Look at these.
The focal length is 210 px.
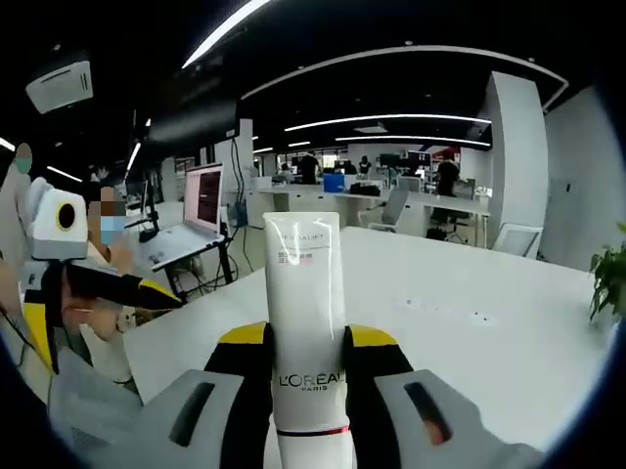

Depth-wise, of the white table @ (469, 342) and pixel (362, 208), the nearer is the white table @ (469, 342).
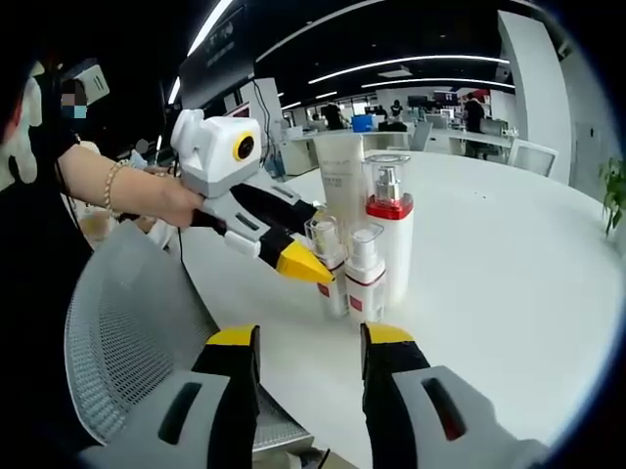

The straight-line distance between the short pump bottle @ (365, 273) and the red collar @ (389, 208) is 6 centimetres.
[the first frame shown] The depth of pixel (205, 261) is 192 centimetres.
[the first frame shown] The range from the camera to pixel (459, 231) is 294 centimetres.
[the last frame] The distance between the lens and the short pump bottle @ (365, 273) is 15 centimetres.
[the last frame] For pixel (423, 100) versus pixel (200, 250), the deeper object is pixel (423, 100).
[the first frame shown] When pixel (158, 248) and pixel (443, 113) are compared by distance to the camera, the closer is pixel (158, 248).
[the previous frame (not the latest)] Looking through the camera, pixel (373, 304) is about 50 centimetres away.
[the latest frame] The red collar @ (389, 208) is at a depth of 16 centimetres.
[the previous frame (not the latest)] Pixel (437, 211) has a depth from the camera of 269 centimetres.
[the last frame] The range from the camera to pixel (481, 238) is 28 centimetres.
